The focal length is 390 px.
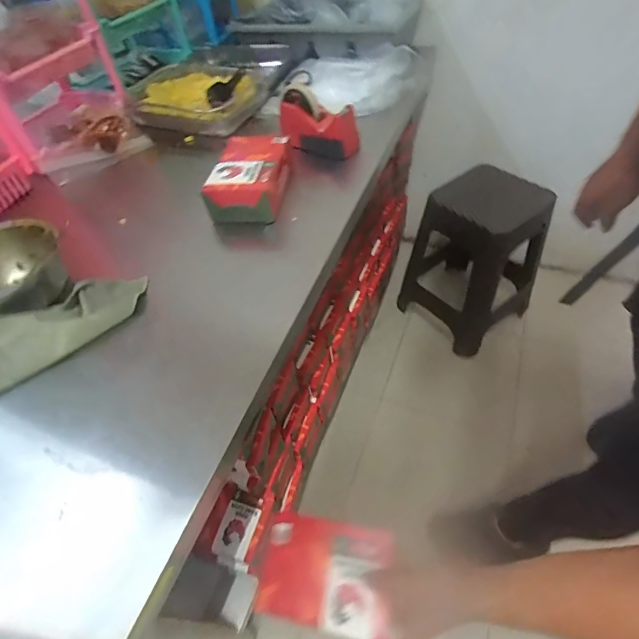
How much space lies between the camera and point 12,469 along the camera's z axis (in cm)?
77.5

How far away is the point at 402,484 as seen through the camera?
109.6cm

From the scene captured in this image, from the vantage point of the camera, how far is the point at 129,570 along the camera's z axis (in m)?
0.896

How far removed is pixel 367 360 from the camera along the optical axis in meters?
1.349

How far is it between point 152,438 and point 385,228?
2.973 ft

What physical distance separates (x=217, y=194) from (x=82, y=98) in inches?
24.95

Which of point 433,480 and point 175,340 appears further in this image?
point 433,480

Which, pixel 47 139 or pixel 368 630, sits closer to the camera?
pixel 368 630

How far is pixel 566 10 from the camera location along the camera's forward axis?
106.4cm

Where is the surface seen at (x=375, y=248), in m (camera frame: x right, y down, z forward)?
(0.173, -0.217, 1.177)

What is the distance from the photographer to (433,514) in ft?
3.409

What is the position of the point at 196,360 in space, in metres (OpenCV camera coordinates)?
(-0.302, 0.102, 0.948)

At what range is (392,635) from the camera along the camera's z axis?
0.481m

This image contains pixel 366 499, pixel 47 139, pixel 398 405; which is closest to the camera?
pixel 47 139

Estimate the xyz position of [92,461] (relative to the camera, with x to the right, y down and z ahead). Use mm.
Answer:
(-515, 323, 876)

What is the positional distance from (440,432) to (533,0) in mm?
1264

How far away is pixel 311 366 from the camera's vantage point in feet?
2.881

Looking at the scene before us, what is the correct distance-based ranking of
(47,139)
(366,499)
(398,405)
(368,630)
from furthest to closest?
(398,405) → (366,499) → (47,139) → (368,630)

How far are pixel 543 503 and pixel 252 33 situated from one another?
1.413 m

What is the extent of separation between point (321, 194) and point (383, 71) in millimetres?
322

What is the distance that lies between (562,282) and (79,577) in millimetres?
1577

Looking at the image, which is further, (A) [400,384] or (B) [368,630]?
(A) [400,384]

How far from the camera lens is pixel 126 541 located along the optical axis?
2.979 ft
